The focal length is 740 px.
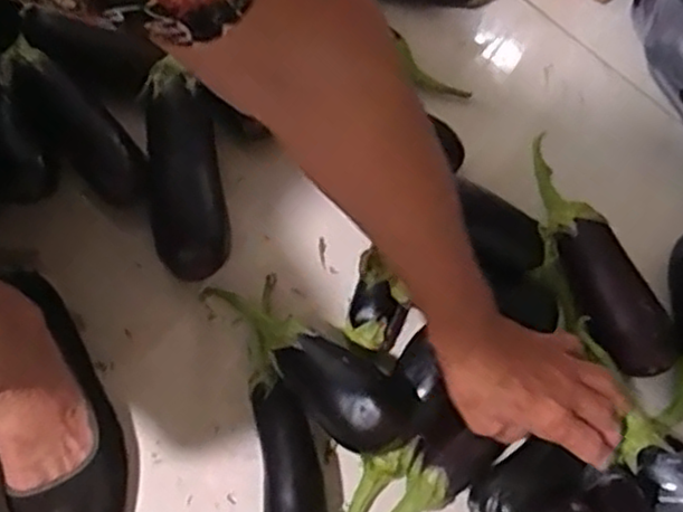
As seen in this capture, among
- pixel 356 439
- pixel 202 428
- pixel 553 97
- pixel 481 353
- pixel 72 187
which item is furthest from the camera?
pixel 553 97

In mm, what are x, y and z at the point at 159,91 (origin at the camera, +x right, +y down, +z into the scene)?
(-156, -141, 633)

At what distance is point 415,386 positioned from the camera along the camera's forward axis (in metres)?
0.574

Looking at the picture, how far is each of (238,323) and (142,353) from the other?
0.084 m

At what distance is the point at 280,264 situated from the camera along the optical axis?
2.209ft

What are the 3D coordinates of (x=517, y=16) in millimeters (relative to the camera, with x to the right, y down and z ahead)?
(182, -249, 778)

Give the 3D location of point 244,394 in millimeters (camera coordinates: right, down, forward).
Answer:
(-80, 114, 611)

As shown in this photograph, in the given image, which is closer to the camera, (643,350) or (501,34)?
(643,350)

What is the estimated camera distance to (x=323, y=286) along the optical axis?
0.661 meters

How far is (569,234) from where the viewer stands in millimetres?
650

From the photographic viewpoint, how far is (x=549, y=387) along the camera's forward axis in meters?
0.484

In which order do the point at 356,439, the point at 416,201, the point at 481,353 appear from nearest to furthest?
the point at 416,201 → the point at 481,353 → the point at 356,439

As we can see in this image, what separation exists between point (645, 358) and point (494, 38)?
1.184ft

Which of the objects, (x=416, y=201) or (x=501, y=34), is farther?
(x=501, y=34)

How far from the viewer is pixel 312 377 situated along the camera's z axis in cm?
54.5

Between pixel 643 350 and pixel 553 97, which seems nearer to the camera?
pixel 643 350

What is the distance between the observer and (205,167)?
63.7 centimetres

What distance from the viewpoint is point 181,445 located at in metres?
0.594

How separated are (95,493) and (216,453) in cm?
9.5

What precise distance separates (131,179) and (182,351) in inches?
6.07

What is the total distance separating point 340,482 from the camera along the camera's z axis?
1.924 ft

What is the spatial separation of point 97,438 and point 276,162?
0.921 ft

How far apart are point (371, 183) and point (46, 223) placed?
38.7 cm
